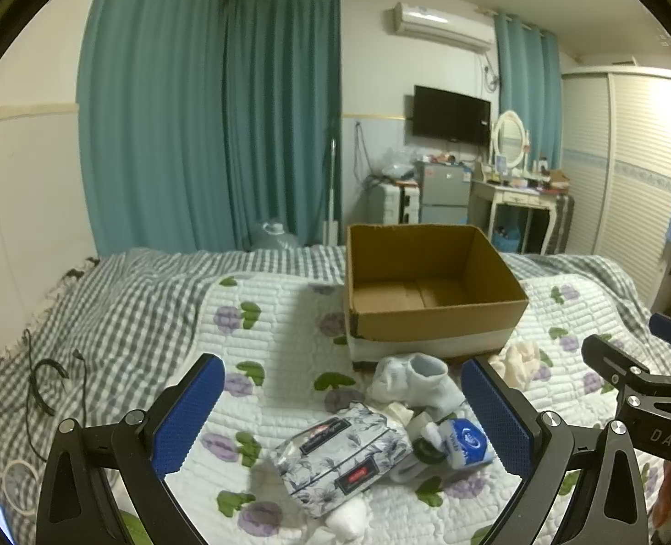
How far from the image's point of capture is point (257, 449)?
262mm

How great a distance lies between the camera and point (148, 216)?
3.326ft

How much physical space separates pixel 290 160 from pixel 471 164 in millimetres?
1516

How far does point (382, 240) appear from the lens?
430mm

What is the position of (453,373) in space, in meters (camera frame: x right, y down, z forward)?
(0.157, 0.135, 0.338)

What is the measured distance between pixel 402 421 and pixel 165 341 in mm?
331

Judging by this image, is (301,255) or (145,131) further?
(145,131)

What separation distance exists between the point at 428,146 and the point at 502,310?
2.142 meters

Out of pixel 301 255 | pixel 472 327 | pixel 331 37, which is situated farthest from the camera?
pixel 331 37

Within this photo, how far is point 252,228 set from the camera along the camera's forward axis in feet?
7.461

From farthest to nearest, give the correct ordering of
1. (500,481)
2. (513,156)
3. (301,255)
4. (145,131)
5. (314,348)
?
1. (513,156)
2. (145,131)
3. (301,255)
4. (314,348)
5. (500,481)

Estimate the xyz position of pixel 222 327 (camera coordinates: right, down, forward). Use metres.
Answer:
(-0.168, 0.081, 0.389)

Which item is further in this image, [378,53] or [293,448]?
[378,53]

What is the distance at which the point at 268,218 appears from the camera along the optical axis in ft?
7.482

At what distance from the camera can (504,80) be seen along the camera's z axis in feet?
5.742

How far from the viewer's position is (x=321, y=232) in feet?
7.779

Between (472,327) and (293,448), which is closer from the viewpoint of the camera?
(293,448)

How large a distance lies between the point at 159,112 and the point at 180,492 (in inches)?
55.43

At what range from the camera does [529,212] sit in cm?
216.2

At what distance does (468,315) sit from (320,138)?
212.0 cm

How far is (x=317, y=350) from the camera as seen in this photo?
38.1cm

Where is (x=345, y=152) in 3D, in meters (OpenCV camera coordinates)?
(0.074, -0.934, 2.074)

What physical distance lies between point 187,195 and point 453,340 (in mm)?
1589
